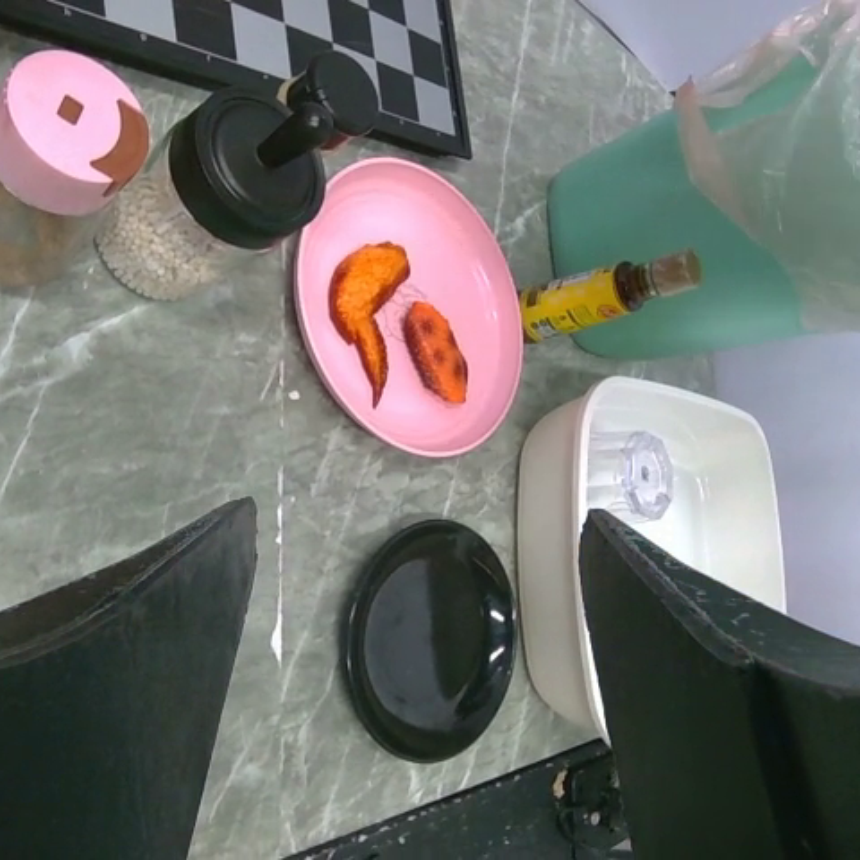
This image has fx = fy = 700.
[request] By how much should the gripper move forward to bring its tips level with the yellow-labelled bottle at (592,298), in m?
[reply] 0.321 m
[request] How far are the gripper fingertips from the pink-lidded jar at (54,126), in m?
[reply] 0.193 m
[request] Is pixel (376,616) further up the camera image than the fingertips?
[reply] no
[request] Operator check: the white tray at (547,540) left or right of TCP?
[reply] right
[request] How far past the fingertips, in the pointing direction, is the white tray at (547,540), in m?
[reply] 0.181 m
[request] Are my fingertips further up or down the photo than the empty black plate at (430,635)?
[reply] up
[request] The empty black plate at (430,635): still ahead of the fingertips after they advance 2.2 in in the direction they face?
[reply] yes
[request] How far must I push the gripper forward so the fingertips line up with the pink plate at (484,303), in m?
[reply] 0.329 m
